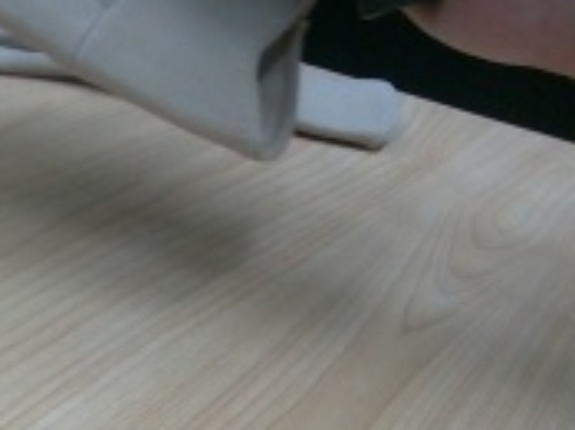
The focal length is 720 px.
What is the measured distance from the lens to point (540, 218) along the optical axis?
33.5 cm

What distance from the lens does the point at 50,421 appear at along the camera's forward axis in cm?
17.0

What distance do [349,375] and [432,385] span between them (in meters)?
0.02

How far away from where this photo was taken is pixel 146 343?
20.7cm

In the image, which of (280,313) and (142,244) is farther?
(142,244)

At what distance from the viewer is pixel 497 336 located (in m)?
0.24

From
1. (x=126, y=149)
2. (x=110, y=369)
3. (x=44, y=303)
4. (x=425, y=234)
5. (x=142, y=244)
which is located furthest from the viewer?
(x=126, y=149)

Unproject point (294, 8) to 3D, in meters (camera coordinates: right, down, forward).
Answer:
(0.001, -0.061, 0.221)

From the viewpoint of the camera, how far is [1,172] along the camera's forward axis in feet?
0.95

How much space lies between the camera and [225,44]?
216 mm

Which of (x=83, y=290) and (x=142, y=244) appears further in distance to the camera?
(x=142, y=244)

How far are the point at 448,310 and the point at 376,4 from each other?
108mm

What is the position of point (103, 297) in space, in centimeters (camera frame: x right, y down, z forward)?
(-5.9, 2.6, 22.3)

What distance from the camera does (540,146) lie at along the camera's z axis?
0.42 m

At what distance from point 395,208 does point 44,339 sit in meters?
0.17

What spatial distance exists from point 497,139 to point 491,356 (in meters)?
0.21

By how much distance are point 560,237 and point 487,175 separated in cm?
6.0

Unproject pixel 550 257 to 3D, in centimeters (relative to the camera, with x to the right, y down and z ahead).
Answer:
(10.2, 1.8, 30.2)

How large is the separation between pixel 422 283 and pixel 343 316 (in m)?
0.04

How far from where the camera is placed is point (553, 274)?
289mm

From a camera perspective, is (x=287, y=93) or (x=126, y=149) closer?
(x=287, y=93)

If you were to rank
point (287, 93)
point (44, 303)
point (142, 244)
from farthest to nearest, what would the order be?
point (142, 244), point (287, 93), point (44, 303)

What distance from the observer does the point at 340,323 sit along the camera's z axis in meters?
0.23
